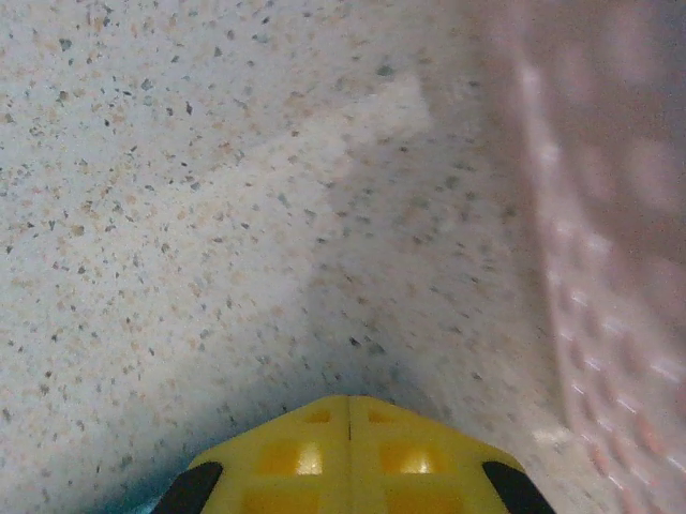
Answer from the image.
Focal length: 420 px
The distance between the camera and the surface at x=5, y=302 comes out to 0.141 m.
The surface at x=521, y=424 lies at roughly 0.130 m from the camera.
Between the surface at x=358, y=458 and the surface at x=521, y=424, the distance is 0.087 m.
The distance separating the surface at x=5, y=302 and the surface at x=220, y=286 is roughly 0.077 m.
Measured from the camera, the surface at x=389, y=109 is 0.114 m away.
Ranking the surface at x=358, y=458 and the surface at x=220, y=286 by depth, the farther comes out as the surface at x=220, y=286.
